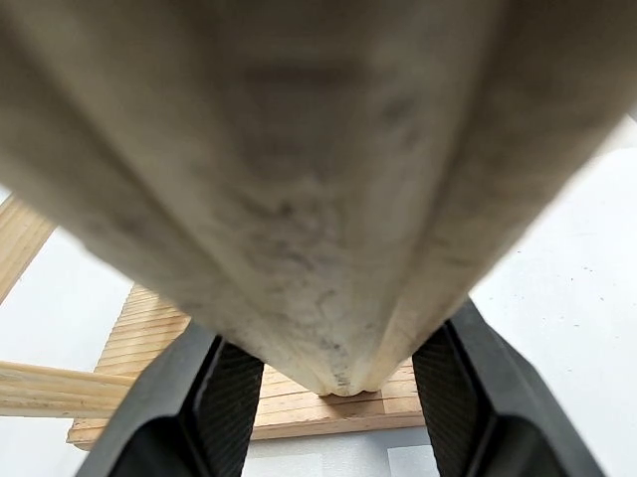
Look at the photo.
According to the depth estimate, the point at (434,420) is 7.2 cm from the camera.
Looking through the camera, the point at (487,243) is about 4.4 cm away.
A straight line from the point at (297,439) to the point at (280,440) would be 0.9 cm long.
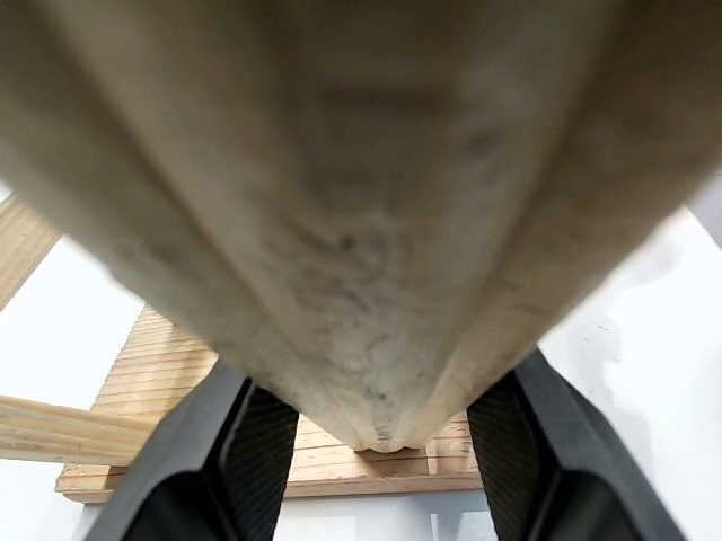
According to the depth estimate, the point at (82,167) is 3.5 cm from the camera.
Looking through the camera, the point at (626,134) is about 3.2 cm away.
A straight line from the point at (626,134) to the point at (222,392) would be 7.0 cm long.
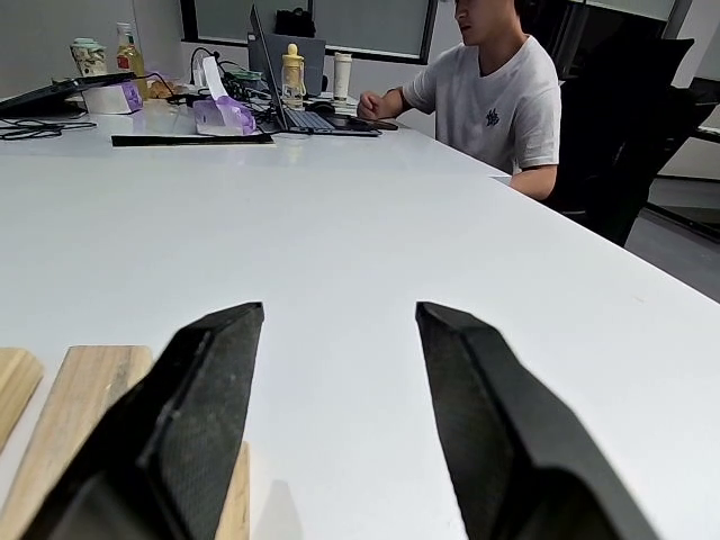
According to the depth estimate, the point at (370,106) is 96.6 cm from the camera.
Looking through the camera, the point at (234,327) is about 8.0 cm away.
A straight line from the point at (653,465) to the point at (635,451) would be 0.8 cm long.
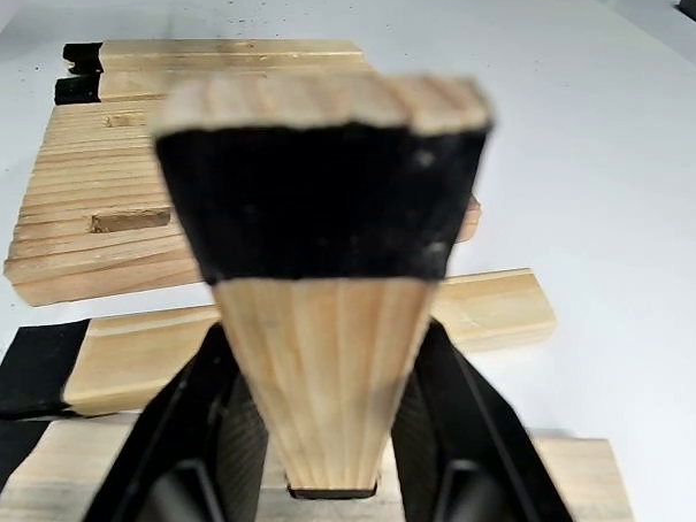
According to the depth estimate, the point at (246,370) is 5.8 cm from the camera.
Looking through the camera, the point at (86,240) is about 15.3 cm away.
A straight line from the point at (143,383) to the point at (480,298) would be 14.3 cm long.
